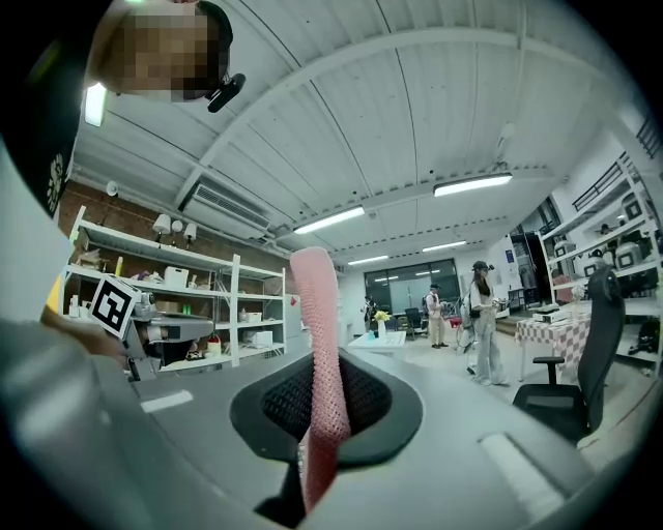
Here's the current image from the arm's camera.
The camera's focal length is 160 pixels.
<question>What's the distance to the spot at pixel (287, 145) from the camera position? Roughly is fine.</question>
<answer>I'd say 141 centimeters.</answer>
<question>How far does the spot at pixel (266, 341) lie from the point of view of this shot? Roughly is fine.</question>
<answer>Depth: 228 centimeters.</answer>
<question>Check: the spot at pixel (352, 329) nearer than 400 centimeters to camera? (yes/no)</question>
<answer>no</answer>
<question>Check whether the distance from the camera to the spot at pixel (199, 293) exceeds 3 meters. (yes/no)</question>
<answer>no</answer>
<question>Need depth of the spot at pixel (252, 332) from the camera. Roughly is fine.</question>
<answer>The depth is 222 centimeters.</answer>
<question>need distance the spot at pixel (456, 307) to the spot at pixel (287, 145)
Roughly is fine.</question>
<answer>Roughly 599 centimeters in a straight line.</answer>
